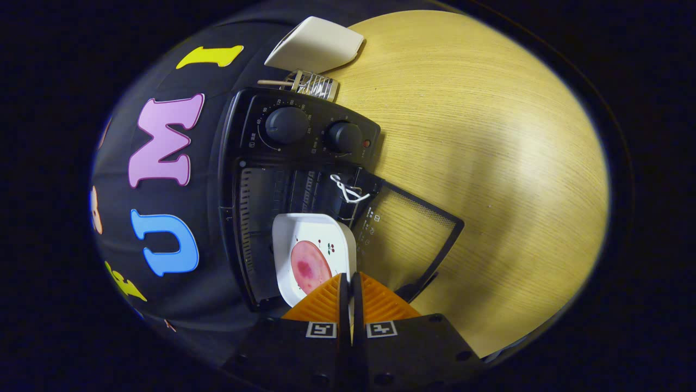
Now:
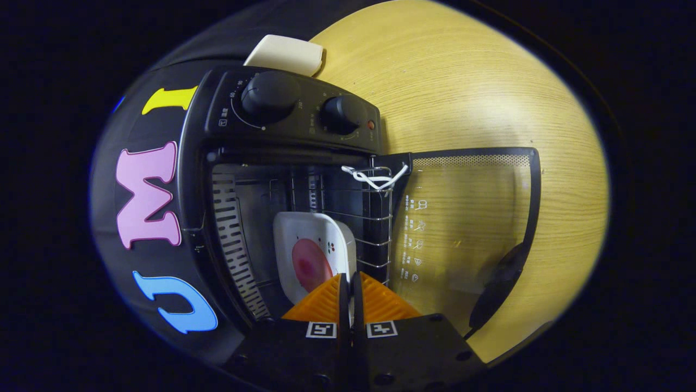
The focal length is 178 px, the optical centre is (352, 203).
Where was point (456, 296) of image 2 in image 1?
hidden
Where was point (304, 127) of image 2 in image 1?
[308, 148]
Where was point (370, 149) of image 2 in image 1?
[359, 163]
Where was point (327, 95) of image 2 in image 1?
[334, 119]
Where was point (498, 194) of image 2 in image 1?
[439, 228]
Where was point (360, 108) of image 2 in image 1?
[356, 134]
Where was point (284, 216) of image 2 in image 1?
moved
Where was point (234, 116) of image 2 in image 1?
[259, 140]
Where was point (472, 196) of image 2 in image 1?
[419, 221]
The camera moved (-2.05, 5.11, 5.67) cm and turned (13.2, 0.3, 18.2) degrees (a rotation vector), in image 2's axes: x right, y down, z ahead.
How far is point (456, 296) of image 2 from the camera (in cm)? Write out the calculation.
Same point in image 1: hidden, so can't triangulate
Depth ≈ 15.2 cm
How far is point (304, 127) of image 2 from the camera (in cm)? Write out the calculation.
Same point in image 1: (308, 148)
Lens distortion: too large to triangulate
Depth ≈ 10.4 cm
